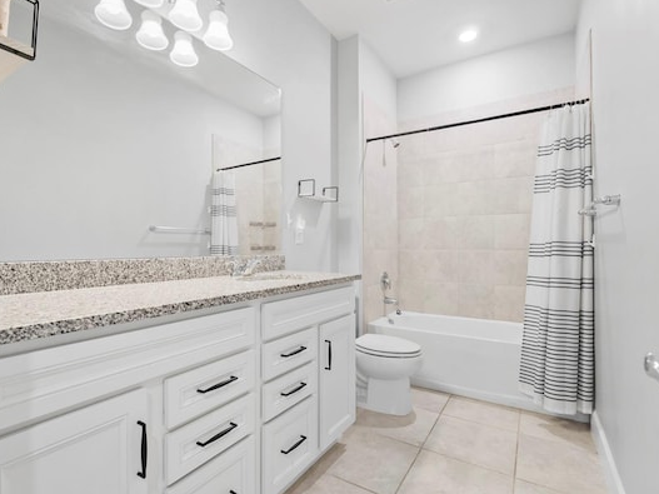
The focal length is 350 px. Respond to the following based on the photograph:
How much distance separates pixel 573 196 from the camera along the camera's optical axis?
2.04 m

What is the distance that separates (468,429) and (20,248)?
2.25m

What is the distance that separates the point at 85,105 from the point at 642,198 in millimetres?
1892

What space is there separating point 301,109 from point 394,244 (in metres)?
1.48

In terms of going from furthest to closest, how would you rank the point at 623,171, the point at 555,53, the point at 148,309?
the point at 555,53, the point at 623,171, the point at 148,309

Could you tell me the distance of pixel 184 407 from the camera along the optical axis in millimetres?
946

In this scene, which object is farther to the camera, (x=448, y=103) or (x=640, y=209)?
(x=448, y=103)

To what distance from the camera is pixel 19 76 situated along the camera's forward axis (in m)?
1.10

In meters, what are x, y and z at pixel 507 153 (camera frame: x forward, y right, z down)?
(2.86, 1.44, -0.76)

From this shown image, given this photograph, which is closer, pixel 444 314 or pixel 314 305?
pixel 314 305

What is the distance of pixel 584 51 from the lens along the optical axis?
217cm

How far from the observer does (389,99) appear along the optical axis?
3.22 meters

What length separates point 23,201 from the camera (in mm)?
1104

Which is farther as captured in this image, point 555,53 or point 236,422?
point 555,53

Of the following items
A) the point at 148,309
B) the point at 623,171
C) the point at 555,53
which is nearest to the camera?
the point at 148,309

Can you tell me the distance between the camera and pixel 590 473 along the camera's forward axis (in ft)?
5.32

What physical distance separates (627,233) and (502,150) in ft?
5.95

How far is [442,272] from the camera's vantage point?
3.09 m

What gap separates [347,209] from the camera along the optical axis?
267 centimetres

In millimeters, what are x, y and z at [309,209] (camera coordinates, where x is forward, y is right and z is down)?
(2396, -139, -256)

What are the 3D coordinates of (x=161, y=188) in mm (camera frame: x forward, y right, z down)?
(1513, -728, -255)

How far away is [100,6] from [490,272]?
9.54 ft

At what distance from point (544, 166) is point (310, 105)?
5.11 feet
